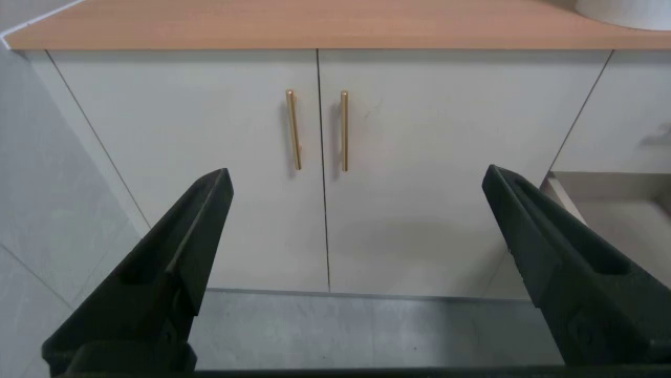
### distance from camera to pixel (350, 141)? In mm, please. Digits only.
567

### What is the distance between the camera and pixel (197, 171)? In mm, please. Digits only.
628

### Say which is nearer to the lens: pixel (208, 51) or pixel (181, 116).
pixel (208, 51)

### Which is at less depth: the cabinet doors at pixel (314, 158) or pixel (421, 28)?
pixel (421, 28)

